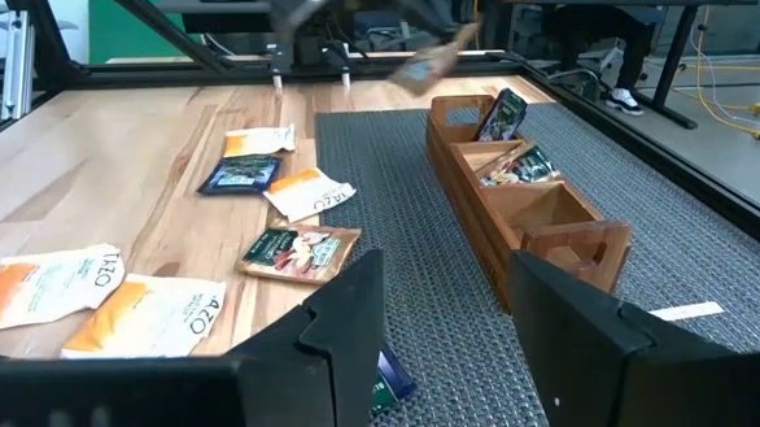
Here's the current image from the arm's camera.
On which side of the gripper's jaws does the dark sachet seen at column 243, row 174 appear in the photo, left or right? left
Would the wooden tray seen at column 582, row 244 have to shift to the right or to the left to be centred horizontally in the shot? left
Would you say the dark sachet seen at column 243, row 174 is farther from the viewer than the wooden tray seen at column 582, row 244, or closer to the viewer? farther
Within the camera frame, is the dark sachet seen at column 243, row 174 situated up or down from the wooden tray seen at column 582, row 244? up
